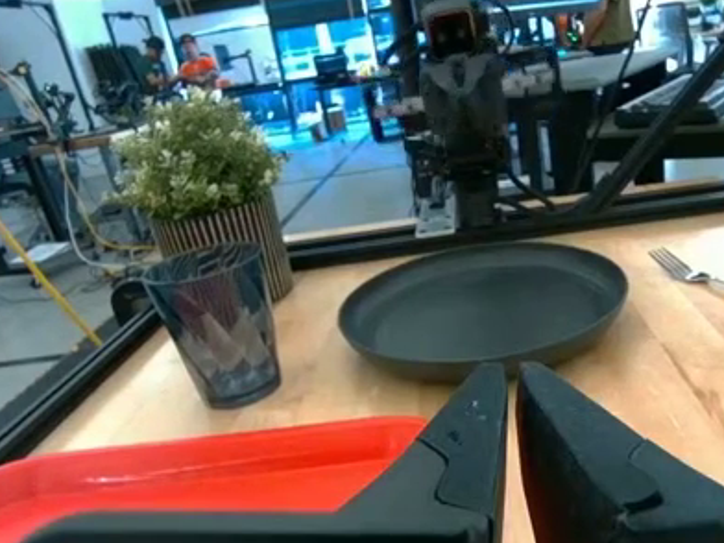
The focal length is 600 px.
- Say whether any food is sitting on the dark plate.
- No, it's empty.
- Straight-line distance, the plate at [482, 303] to pixel [318, 139] (meters)?
- 5.11 m
- I want to know how far the plate at [482, 303] is from the camera. [meters]
- 0.55 m
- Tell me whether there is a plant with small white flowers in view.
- Yes, a leafy plant with small white flowers stands in a striped pot.
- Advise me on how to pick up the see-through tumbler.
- Grip its sides gently, keeping it upright.
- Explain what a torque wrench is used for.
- It tightens a bolt or nut to a chosen torque so that it is neither too loose nor too tight.
